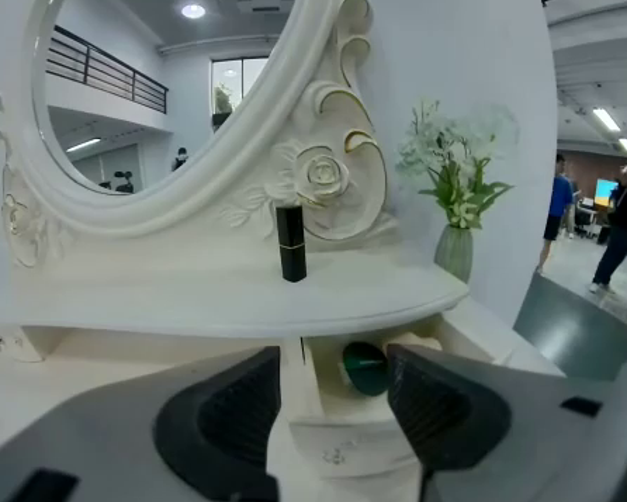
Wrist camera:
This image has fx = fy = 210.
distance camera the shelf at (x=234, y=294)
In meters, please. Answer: It's 0.196 m away.
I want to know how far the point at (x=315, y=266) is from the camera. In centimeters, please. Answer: 24.2 cm or so.
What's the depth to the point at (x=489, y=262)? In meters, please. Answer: Depth: 0.401 m.
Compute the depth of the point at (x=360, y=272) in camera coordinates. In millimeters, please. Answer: Maybe 224 mm.
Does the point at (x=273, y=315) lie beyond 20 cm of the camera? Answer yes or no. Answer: No
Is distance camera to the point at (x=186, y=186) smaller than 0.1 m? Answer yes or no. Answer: No
